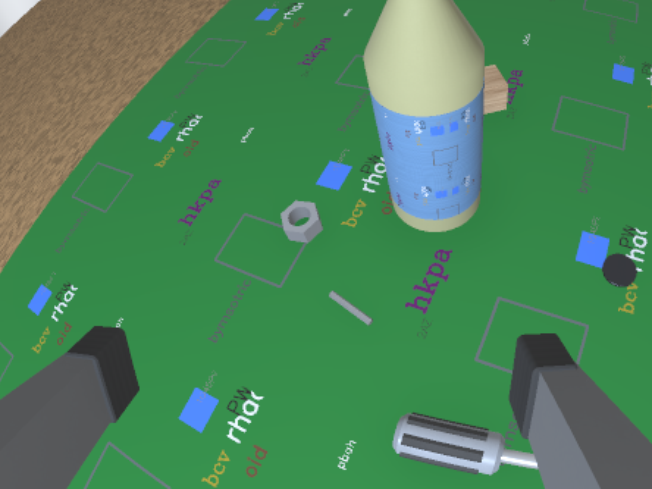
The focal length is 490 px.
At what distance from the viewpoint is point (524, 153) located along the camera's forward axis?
1.128 feet

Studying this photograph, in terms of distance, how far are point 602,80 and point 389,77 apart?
26.3 cm

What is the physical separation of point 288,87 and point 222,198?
0.134 meters

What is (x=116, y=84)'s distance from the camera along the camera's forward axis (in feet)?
7.572

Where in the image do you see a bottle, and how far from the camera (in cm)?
(426,93), 22.3 cm

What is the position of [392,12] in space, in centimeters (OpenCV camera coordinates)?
(3.0, -10.9, 21.0)

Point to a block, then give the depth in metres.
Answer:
(494, 90), 0.352 metres

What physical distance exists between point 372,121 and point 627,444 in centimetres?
35.8

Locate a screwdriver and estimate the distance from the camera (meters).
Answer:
[454, 445], 0.230 meters

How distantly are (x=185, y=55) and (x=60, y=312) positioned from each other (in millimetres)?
321

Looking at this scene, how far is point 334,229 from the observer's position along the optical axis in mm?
347

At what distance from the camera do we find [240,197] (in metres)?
0.384

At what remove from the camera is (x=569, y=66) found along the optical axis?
0.383 m

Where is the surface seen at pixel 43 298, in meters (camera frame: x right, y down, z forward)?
(-0.250, 0.048, 0.381)

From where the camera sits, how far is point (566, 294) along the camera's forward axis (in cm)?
28.0

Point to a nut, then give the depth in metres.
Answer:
(297, 215), 0.354 metres

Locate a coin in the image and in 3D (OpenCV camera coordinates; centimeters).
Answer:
(618, 270), at (18.9, 1.8, 27.6)

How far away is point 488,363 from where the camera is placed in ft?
0.891

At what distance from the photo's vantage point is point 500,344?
0.276 m
